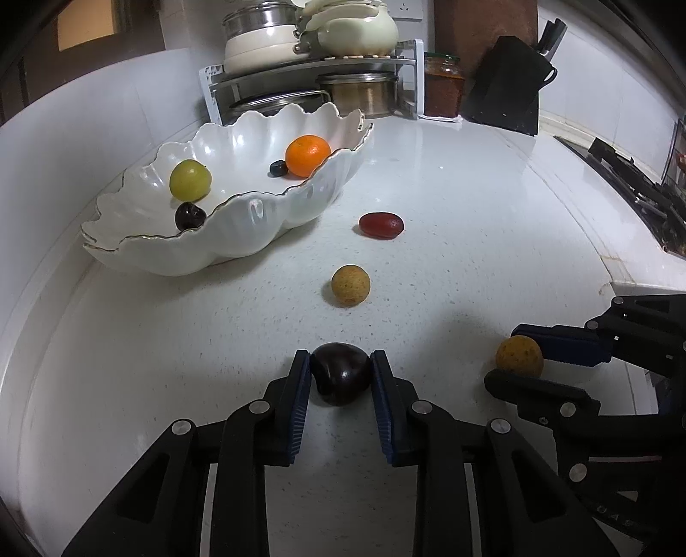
**How wide does the hand have to open to take the small yellow fruit located at 351,285?
A: 2.2 centimeters B: 3.9 centimeters**
A

**I want to know how far the dark cherry located at 341,368 is from the green fruit located at 191,178.
A: 11.2 centimeters B: 52.6 centimeters C: 24.3 centimeters**
C

**width check, the dark cherry located at 341,368 vs 6 centimeters: is it wider
A: No B: Yes**
A

**When you look at this picture and think about how far things are from the camera, which would you say is nearer, the green fruit located at 191,178 or the small yellow fruit located at 351,285?
A: the green fruit B: the small yellow fruit**
B

**Please tell me the depth of the dark cherry located at 341,368 as seen from the camera.
A: 6.8 centimeters B: 10.6 centimeters**
B

